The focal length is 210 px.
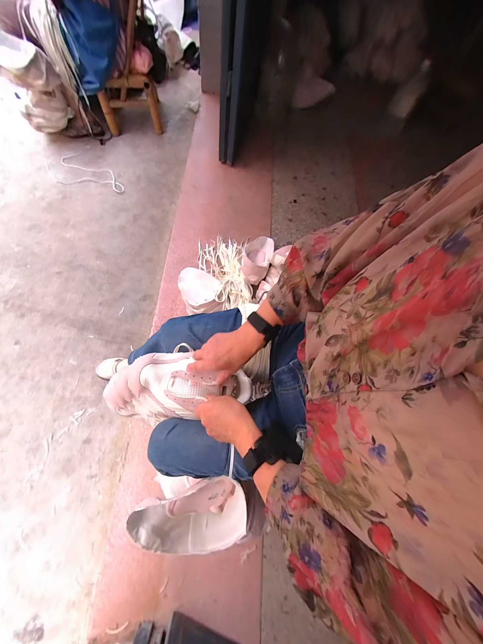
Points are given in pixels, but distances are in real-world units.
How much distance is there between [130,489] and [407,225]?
982mm

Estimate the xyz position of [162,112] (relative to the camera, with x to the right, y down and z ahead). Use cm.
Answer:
(-50.8, -133.8, 135.5)

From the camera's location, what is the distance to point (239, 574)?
0.695 meters

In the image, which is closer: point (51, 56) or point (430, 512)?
point (430, 512)

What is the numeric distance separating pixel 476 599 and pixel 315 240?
1.165ft

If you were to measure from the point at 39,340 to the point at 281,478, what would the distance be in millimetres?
1112

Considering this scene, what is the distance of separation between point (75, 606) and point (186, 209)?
1567mm

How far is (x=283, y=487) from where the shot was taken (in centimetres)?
25.9

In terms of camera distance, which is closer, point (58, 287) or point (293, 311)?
point (293, 311)

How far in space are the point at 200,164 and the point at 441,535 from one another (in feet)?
5.168

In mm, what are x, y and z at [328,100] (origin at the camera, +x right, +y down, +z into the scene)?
(704, -1803, 1724)

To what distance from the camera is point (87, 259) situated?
1001mm

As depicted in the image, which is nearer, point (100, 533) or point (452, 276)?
point (452, 276)

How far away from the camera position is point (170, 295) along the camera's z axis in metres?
0.973

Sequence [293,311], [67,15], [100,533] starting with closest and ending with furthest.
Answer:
[293,311] < [100,533] < [67,15]

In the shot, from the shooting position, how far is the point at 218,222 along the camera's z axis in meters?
1.113

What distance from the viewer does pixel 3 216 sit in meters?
1.065

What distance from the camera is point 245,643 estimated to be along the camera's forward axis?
628 mm

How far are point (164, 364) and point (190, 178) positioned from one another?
116.6 cm

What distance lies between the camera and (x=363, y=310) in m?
0.207

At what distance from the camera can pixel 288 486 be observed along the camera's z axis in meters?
0.260

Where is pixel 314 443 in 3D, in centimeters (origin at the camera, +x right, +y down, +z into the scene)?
(9.0, 14.8, 25.9)

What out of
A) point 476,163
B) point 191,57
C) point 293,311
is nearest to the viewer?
point 476,163
